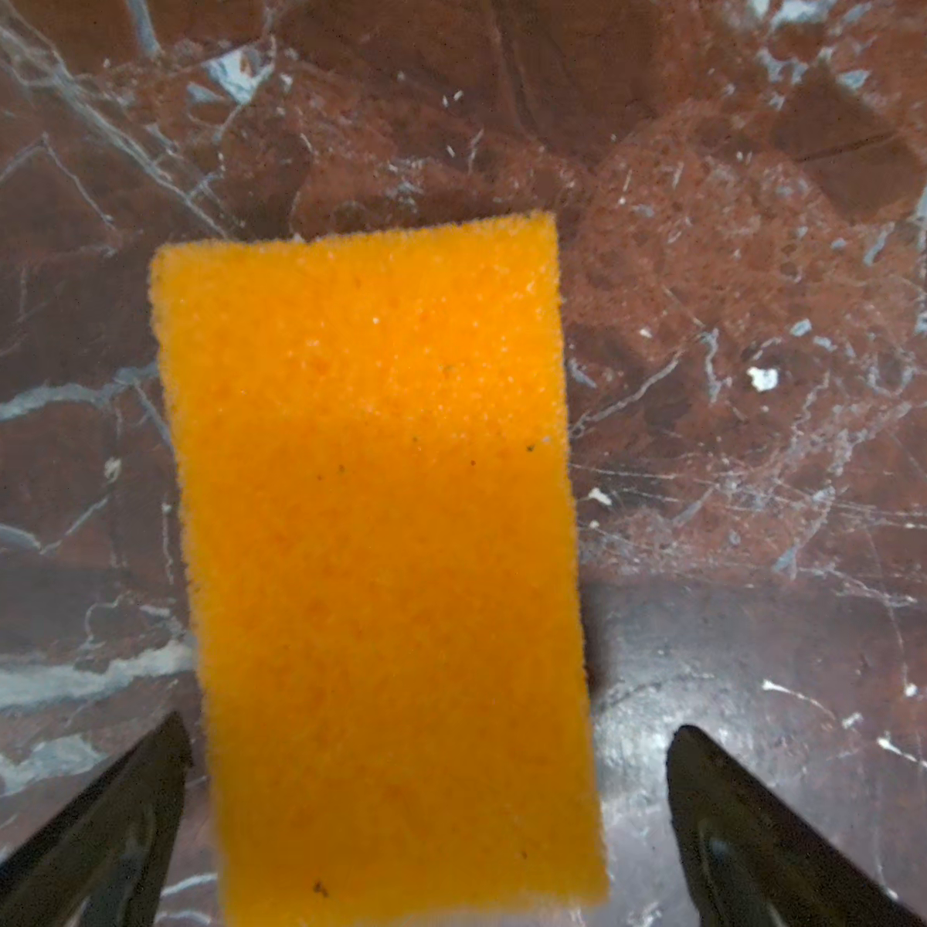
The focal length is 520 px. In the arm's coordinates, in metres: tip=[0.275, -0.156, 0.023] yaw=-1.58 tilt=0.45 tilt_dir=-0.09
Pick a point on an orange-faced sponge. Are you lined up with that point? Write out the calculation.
Orange-faced sponge: at (375, 546)
Going straight down, the gripper lands at: (420, 762)
Gap right in the picture ≈ -0.008 m
Gap up in the picture ≈ 0.037 m
Picture right, in the arm's axes = (cos(yaw), sin(yaw)) = (cos(-1.58), sin(-1.58)) = (-0.009, -1.000)
Picture up, in the arm's axes = (-sin(yaw), cos(yaw)) = (1.000, -0.009)
Move = gap right × picture right + gap up × picture up = -0.008 × (-0.009, -1.000) + 0.037 × (1.000, -0.009) = (0.037, 0.008) m
New position = tip + move = (0.275, -0.156) + (0.037, 0.008) = (0.312, -0.148) m
Length of the move = √(0.037² + 0.008²) = 0.038 m
Lined up (within 0.02 m)? 0.038 ≥ 0.02, so no
